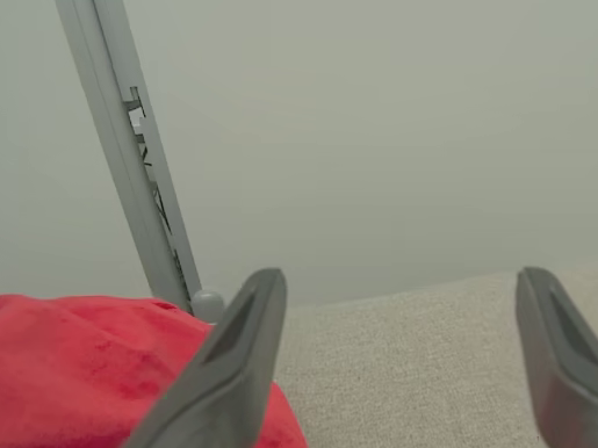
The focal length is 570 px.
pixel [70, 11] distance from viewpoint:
25.8in
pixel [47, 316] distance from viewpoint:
8.0in
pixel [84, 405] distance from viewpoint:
7.3in
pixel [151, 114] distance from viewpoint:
27.1in
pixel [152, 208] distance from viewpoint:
29.0in
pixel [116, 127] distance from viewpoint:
27.5in
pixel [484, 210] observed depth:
28.0in
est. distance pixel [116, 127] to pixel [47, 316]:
20.9in
